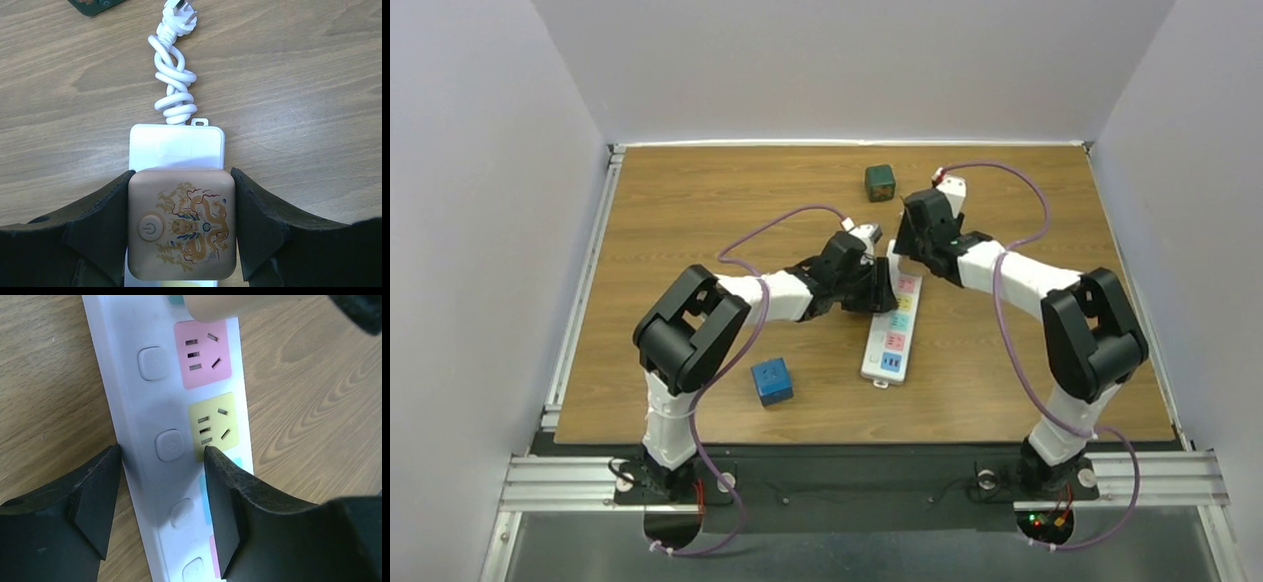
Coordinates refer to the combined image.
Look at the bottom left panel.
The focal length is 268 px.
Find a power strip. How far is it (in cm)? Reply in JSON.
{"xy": [151, 411], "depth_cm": 12.9}
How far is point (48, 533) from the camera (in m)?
0.064
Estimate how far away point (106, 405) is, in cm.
14.8
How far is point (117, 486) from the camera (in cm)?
13.7
